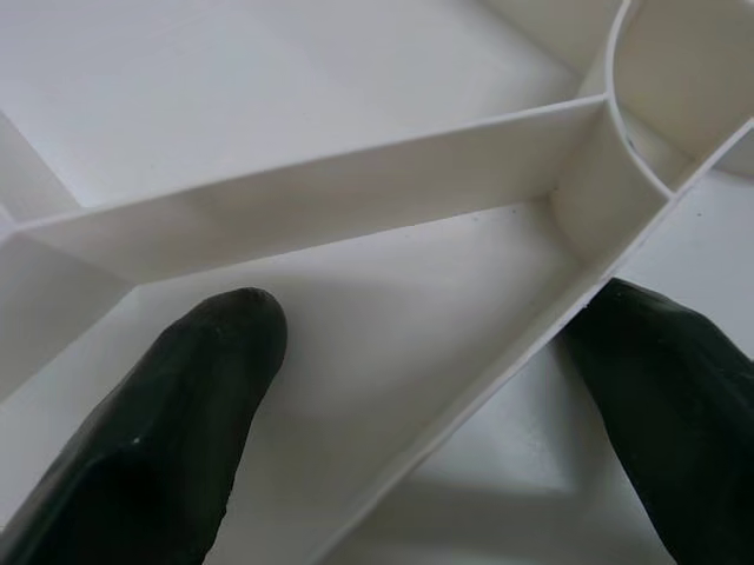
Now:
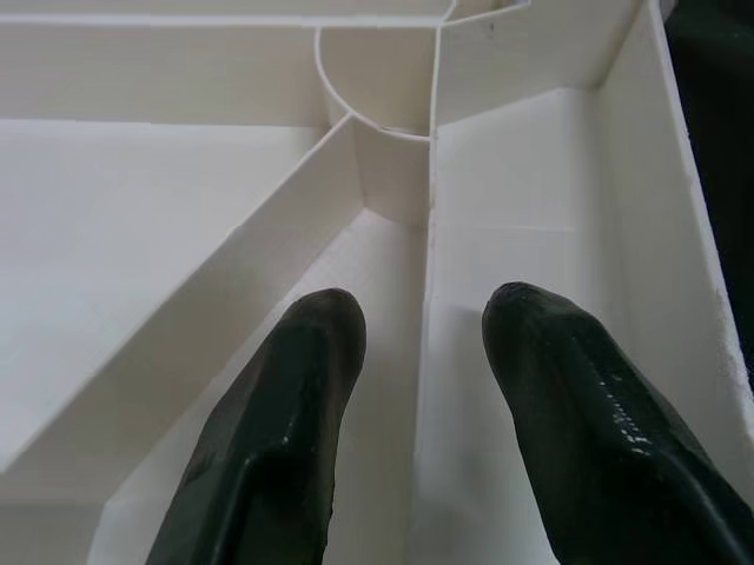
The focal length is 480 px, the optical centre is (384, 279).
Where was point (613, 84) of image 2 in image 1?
out of view
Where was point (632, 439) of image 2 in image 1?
on the gripper
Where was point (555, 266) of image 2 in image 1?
out of view
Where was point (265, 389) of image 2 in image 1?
on the gripper
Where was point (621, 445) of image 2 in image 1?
on the gripper
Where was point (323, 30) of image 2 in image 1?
out of view
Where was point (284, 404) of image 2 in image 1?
on the gripper
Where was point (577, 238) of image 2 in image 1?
out of view
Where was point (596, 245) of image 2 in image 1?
out of view
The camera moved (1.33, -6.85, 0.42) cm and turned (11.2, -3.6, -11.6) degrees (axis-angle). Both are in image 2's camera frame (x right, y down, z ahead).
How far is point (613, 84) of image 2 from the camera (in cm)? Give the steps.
In image 1: out of view, so can't triangulate
Depth by eye ≈ 15.3 cm
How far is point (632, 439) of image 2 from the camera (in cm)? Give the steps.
In image 1: it moves with the camera, so can't triangulate
Depth by eye ≈ 5.6 cm
